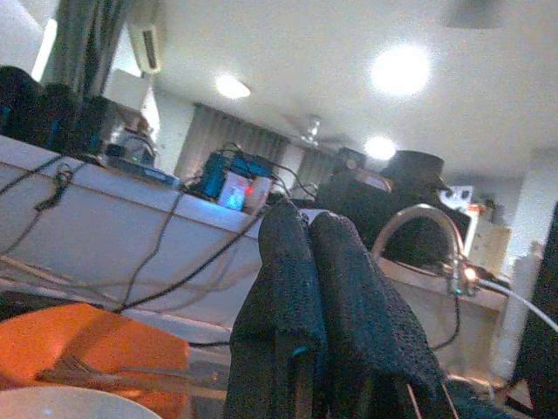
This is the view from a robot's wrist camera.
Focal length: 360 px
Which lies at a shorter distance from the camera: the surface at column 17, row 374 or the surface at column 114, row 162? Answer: the surface at column 17, row 374
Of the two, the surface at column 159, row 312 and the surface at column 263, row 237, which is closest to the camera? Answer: the surface at column 263, row 237
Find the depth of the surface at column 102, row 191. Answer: 20.8 inches
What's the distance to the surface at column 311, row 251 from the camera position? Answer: 3.1 inches
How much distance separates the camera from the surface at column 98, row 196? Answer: 21.0 inches
